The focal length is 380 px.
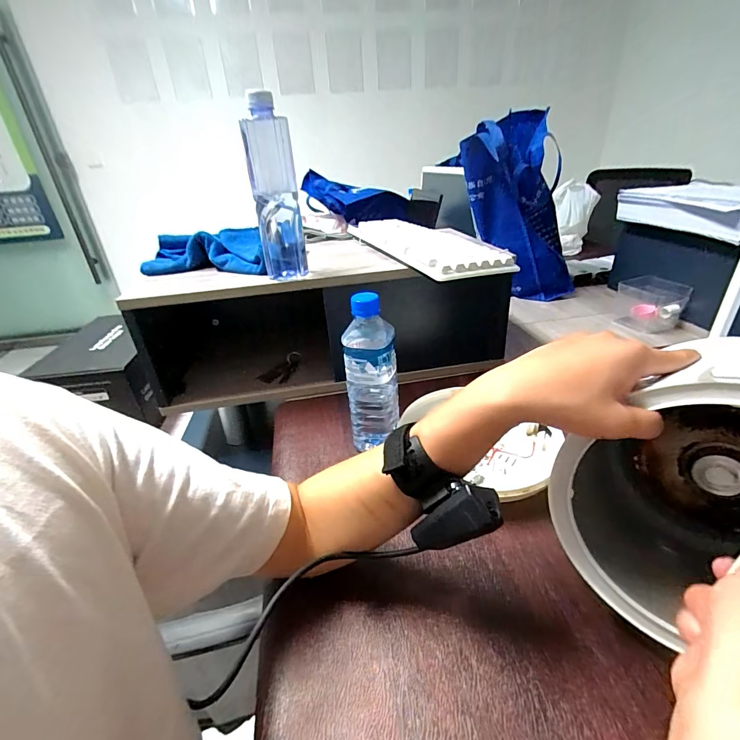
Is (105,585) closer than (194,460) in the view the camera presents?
Yes

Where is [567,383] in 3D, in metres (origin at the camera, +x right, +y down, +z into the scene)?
(0.131, 0.009, 0.255)

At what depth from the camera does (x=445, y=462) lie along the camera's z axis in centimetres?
28.8

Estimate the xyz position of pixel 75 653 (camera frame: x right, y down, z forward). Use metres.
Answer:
(-0.147, 0.141, 0.191)

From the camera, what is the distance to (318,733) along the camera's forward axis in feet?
0.906

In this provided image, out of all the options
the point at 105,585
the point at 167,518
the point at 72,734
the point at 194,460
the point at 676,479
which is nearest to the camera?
the point at 72,734

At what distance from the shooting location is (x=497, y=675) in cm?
29.8

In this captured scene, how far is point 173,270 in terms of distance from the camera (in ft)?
2.202

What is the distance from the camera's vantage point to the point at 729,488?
310 mm

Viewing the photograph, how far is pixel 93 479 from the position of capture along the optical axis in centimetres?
23.4

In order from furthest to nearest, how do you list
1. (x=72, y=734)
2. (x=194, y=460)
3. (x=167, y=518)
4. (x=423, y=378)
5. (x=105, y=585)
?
(x=423, y=378) → (x=194, y=460) → (x=167, y=518) → (x=105, y=585) → (x=72, y=734)

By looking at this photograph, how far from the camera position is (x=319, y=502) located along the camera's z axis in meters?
0.333

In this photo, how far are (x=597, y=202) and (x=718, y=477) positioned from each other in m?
1.453

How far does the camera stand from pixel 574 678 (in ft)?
0.959

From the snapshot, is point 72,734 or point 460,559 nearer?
point 72,734

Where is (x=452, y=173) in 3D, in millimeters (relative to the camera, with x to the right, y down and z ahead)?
(301, -715, 1398)

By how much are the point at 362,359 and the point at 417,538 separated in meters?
0.215

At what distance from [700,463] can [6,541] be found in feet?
1.529

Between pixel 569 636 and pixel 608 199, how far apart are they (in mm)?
1563

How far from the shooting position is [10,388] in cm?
23.6

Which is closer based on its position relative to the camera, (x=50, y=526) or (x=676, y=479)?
(x=50, y=526)

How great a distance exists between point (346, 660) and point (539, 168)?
101.0cm

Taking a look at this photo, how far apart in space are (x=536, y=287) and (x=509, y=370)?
0.835 m
